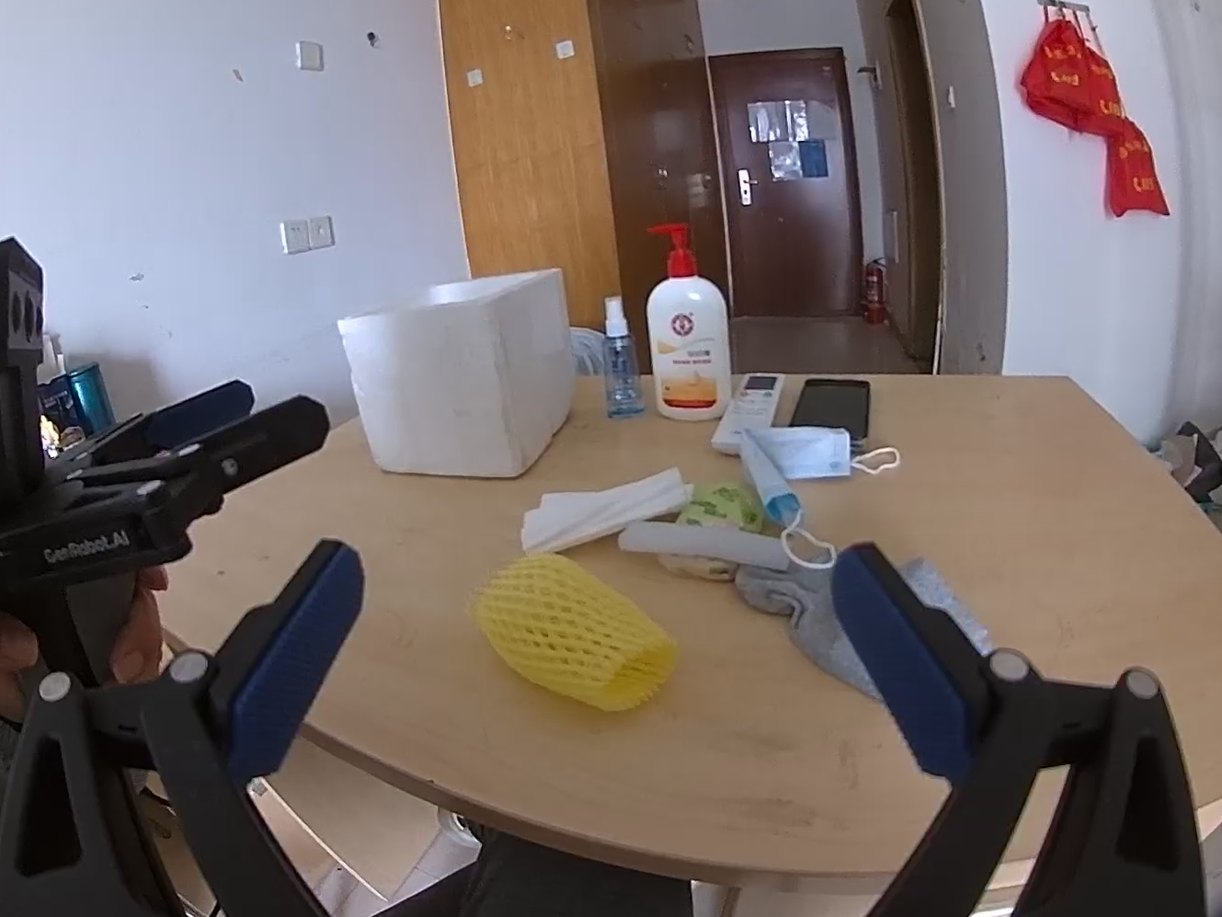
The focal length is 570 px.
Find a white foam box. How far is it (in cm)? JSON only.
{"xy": [462, 388], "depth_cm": 47.8}
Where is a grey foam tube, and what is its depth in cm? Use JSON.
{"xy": [703, 544], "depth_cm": 33.1}
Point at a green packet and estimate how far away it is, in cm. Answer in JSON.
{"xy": [722, 503], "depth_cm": 36.1}
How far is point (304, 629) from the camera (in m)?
0.08
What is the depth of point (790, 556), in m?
0.30
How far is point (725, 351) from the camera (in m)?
0.56
